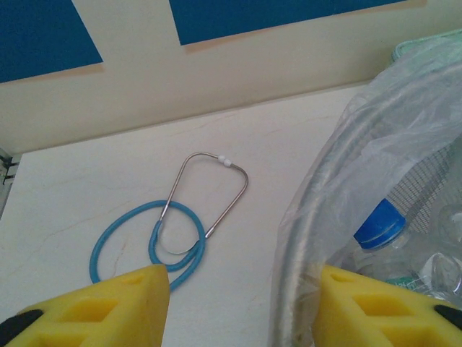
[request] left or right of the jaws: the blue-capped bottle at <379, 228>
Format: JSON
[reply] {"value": "right"}
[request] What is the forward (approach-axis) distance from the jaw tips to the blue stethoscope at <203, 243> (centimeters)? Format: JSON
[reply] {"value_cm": 23.0}
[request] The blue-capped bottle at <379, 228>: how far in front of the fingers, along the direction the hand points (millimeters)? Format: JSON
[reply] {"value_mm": 66}
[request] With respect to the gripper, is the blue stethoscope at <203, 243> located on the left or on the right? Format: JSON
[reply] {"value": "left"}
